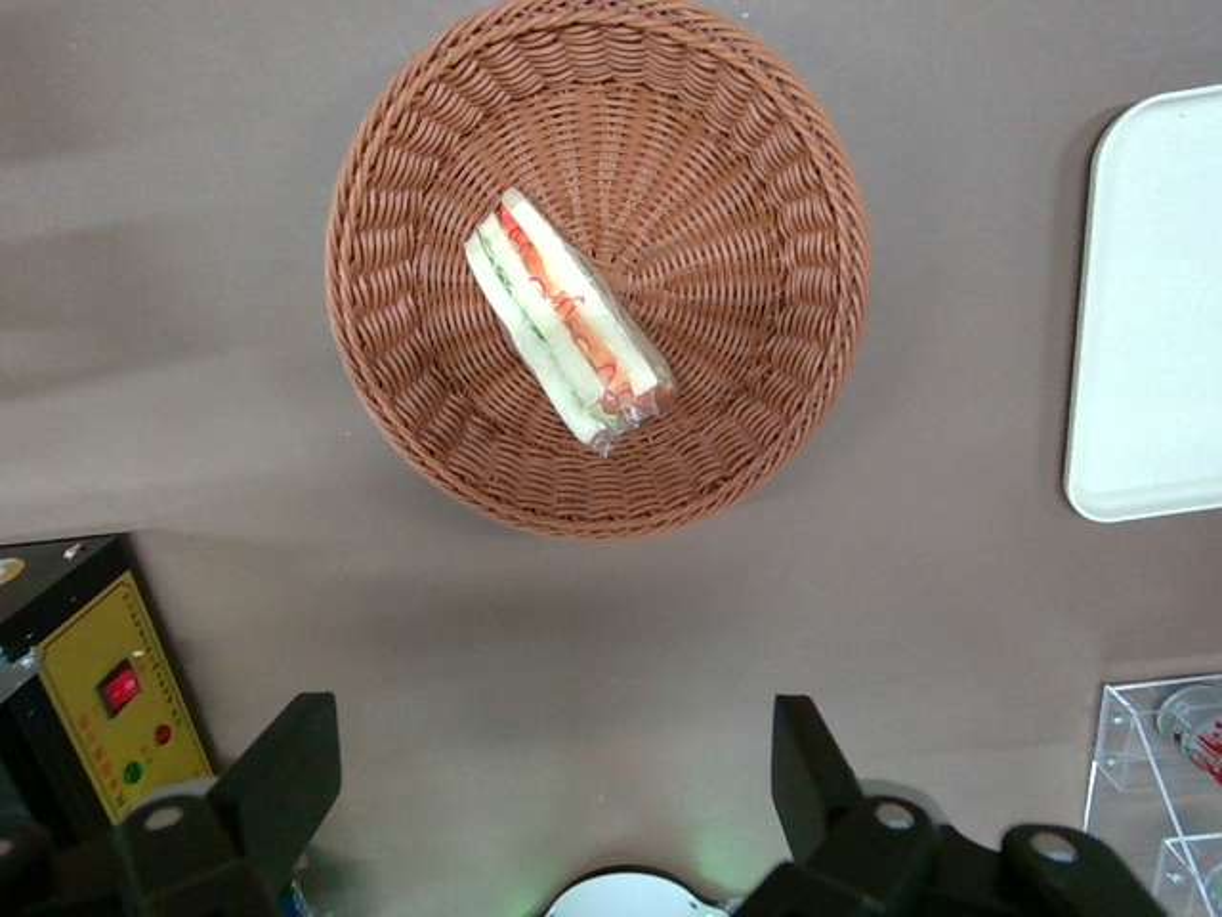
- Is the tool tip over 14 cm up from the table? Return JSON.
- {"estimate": true}
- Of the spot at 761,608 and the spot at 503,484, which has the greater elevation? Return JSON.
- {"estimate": "spot at 503,484"}
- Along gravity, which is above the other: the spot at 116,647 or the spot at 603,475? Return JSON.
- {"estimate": "spot at 116,647"}
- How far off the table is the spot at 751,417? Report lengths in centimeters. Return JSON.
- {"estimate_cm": 3.2}
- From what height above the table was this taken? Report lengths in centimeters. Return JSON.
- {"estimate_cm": 46.2}
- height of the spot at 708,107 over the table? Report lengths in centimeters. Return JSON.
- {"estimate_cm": 1.9}
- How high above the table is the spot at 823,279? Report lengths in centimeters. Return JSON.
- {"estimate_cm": 4.0}
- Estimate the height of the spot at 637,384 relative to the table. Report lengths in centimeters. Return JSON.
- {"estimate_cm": 12.3}
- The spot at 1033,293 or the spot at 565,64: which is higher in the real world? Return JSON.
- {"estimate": "spot at 565,64"}
